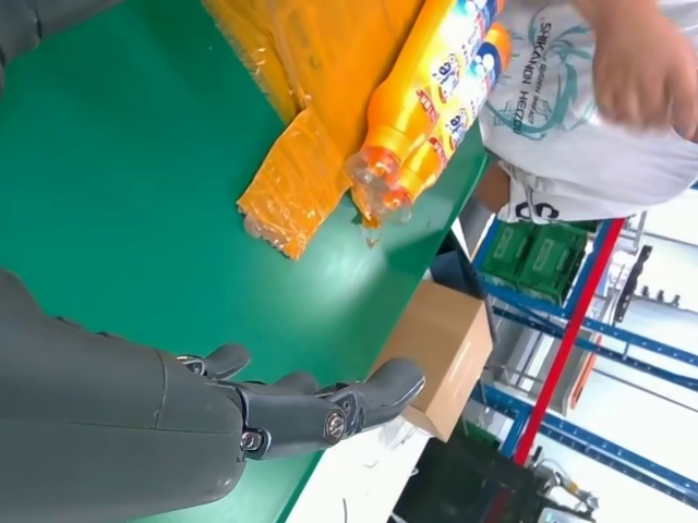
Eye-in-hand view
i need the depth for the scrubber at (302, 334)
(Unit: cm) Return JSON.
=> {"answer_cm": null}
If I'm looking through this camera, how far away is the spot at pixel (147, 114) (cm)? Return JSON.
=> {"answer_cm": 33.7}
Can you see the bottles? Return JSON.
=> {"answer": true}
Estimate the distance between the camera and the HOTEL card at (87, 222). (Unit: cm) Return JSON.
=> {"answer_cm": null}
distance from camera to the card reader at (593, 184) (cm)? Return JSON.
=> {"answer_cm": null}
